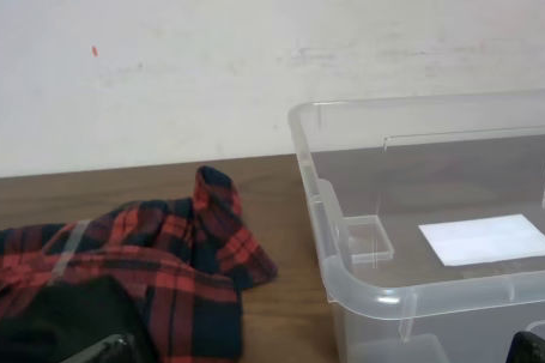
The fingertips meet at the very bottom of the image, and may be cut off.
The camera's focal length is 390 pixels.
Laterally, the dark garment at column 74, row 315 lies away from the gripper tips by 155 millimetres to the left.
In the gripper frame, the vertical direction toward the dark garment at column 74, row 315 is down.
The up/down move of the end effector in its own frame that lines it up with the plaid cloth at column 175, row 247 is 99 millimetres down.
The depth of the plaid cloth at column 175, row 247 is 335 millimetres.
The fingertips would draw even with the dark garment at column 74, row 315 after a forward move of 126 millimetres.
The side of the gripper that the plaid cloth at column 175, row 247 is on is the left.
